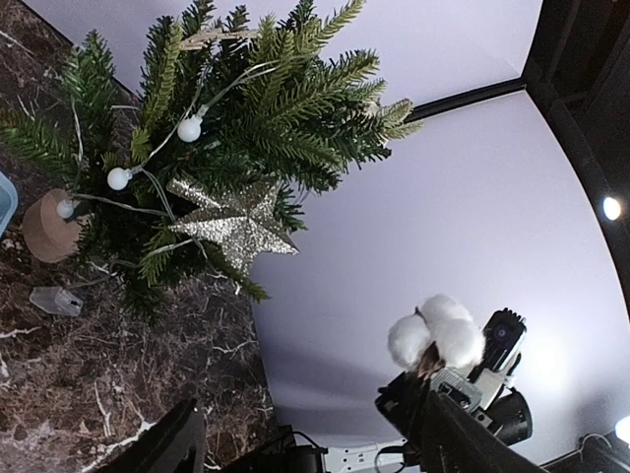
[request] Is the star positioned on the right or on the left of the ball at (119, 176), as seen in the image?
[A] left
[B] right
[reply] B
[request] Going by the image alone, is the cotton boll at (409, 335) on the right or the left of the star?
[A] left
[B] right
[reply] B
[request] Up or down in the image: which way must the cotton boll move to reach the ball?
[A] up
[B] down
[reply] A
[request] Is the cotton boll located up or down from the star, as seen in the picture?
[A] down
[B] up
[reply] A
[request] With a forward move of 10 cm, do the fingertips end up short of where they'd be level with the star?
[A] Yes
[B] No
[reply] A
